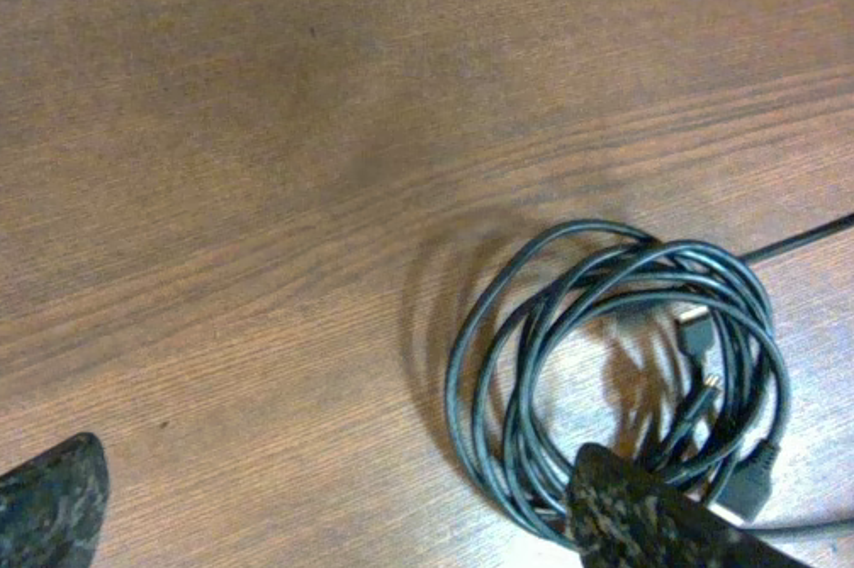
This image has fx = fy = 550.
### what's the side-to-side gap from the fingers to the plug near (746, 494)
208mm to the right

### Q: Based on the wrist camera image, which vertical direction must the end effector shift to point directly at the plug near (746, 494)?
Down

